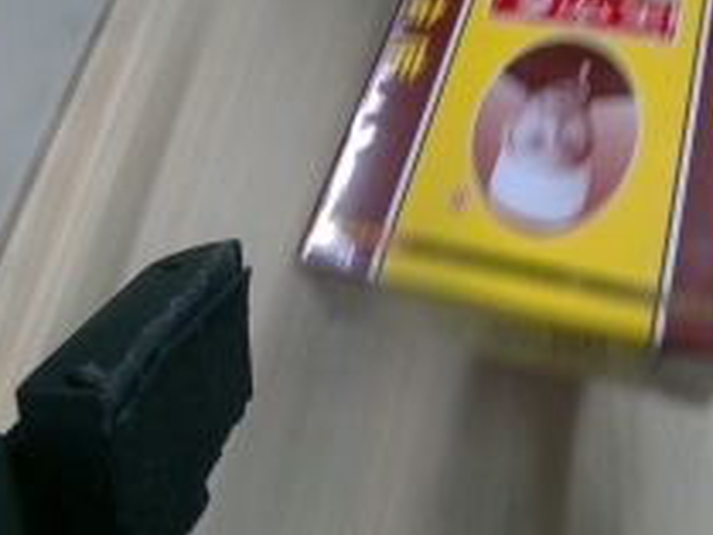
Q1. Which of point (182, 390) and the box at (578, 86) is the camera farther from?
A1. The box at (578, 86)

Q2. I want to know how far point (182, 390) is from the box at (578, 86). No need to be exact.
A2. Approximately 7 centimeters

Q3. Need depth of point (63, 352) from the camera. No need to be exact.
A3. Approximately 7 centimeters

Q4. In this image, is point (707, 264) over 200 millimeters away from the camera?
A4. No

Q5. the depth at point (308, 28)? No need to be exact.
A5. Approximately 21 centimeters

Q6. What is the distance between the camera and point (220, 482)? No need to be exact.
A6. Approximately 15 centimeters

